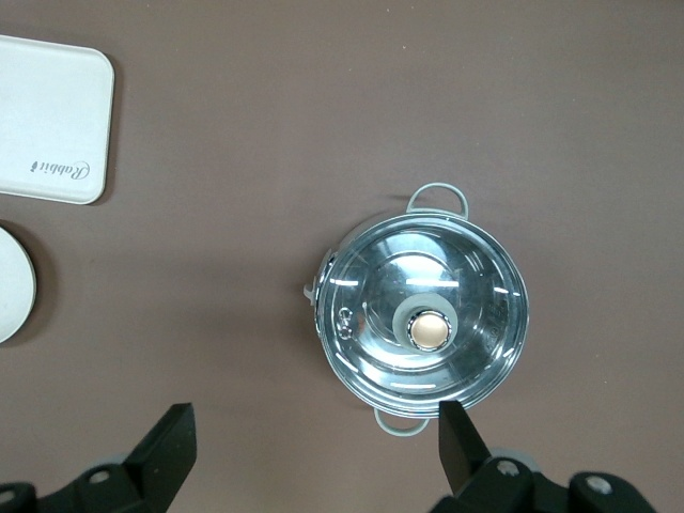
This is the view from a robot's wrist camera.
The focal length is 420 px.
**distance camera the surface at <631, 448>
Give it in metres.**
Roughly 0.616 m.

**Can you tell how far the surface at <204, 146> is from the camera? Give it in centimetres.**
Roughly 59.6 cm.

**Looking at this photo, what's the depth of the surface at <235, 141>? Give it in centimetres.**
Roughly 59.4 cm.

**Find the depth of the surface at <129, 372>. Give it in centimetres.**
Roughly 63.1 cm.

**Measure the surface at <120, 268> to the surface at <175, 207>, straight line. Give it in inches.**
Roughly 5.0 in.

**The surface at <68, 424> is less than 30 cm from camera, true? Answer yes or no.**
No.

